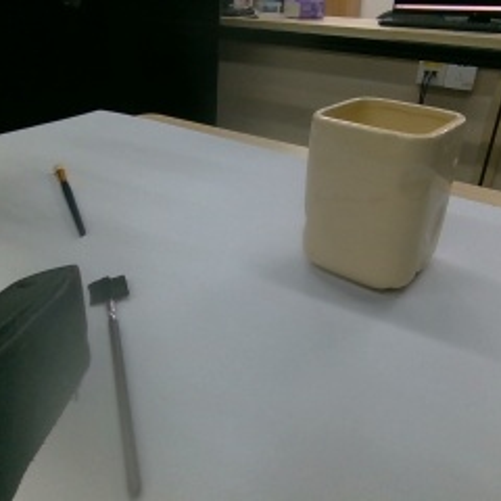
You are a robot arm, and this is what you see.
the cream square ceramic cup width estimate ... 0.094m
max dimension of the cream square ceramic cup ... 0.133m
